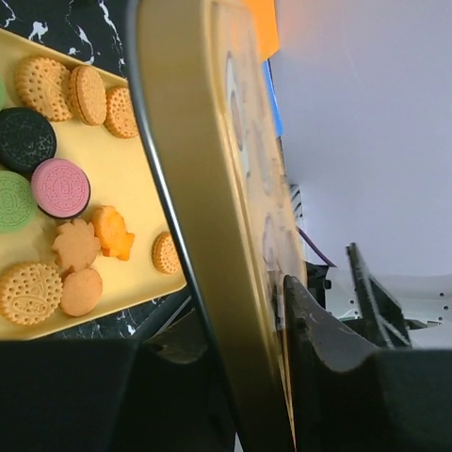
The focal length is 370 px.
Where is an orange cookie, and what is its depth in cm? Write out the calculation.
Pixel: (82, 292)
Edges: (81, 270), (81, 314)
Span in pixels = 314 - 270 = 44 px
True span: about 3.8 cm
Distance = focal length * true span / span in pixels = 370 * 3.8 / 44 = 32.0 cm
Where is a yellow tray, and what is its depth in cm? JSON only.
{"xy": [115, 165], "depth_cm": 35.3}
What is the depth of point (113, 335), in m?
0.364
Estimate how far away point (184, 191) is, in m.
0.072
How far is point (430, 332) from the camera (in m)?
0.366
